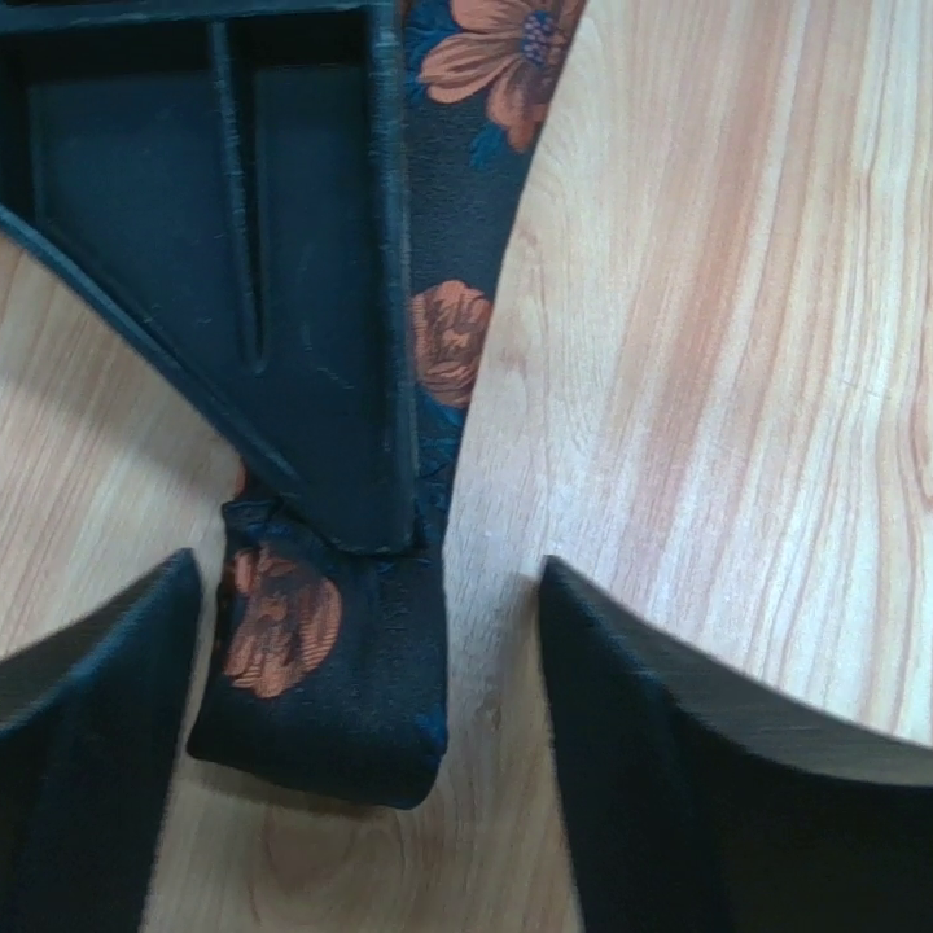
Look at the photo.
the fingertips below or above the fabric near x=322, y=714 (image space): above
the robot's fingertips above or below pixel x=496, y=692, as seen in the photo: above
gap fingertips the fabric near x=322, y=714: 3 cm
